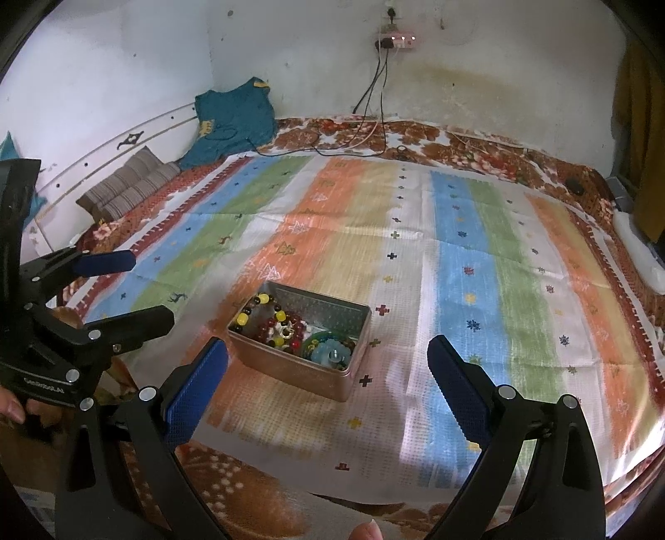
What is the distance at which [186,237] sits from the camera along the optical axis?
0.51m

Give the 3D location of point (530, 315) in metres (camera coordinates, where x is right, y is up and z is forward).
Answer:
(0.330, -0.072, 0.325)

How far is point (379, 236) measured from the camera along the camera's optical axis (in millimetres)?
475

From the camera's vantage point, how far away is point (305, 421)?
0.24m

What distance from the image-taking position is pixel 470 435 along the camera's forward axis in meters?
0.07

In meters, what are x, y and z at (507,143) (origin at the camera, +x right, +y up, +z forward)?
(0.747, 0.541, 0.794)

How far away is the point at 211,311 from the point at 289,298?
127 millimetres

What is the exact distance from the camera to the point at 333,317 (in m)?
0.31

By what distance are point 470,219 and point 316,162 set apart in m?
0.49

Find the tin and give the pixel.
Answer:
(358, 320)

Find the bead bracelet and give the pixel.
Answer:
(274,324)

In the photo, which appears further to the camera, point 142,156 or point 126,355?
point 142,156

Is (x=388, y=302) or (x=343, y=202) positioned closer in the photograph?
(x=388, y=302)

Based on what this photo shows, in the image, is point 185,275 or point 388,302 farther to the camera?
point 185,275

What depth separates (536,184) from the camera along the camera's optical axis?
66.9 centimetres

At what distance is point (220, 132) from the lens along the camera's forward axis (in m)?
0.90

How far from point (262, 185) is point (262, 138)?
1.409 feet

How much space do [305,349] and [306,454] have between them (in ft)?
0.45

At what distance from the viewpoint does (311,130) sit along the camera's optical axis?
97.4 centimetres
